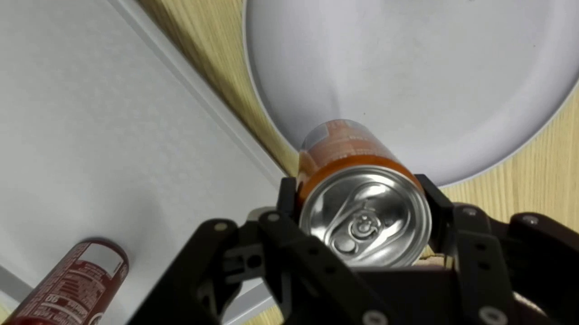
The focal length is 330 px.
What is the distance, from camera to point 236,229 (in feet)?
0.377

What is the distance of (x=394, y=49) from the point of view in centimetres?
25.8

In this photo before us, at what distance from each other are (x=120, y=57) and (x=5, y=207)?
0.183m

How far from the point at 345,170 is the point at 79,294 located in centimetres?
24.6

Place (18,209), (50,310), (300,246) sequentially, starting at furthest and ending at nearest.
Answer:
(18,209) > (50,310) > (300,246)

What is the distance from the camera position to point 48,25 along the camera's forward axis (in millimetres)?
243

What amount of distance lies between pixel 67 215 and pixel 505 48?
40.3cm

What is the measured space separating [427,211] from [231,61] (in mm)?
190

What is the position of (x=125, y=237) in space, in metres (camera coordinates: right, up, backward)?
(-0.160, -0.076, -0.317)

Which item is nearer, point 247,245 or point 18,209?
point 247,245

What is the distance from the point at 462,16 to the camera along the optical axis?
0.819 ft

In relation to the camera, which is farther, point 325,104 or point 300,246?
point 325,104

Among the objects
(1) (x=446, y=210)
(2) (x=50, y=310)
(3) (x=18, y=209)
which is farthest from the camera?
(3) (x=18, y=209)

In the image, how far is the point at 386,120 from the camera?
0.280 m

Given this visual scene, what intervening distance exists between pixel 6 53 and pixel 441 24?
1.084ft

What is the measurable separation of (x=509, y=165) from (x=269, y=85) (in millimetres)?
230

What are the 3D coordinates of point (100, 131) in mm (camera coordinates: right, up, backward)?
(-160, 23, -275)

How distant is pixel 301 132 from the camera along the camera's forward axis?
10.88 inches

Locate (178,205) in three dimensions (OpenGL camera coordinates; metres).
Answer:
(-0.105, -0.043, -0.305)

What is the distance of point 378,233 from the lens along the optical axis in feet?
0.469

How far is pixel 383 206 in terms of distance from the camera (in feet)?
0.462

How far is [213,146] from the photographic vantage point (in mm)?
284

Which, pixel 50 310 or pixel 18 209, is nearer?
pixel 50 310
